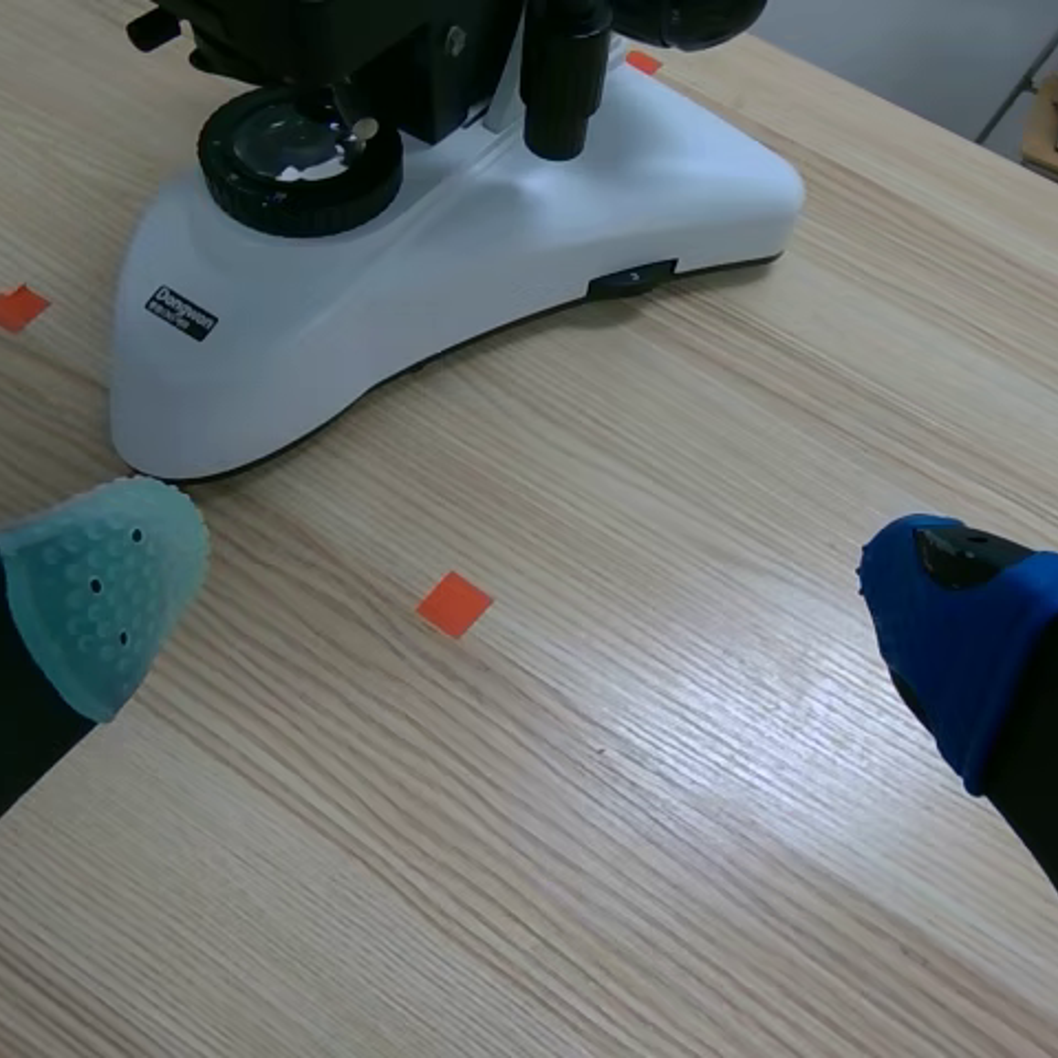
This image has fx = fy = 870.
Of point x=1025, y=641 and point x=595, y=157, point x=595, y=157 is lower.
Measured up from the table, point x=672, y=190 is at 4.6 centimetres.
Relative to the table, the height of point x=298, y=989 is 0.0 centimetres.
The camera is 28.3 centimetres above the table.
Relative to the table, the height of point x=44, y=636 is 19.1 centimetres.
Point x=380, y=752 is 0.0 centimetres above the table.
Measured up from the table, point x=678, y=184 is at 4.7 centimetres.
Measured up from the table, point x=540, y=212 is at 5.6 centimetres.
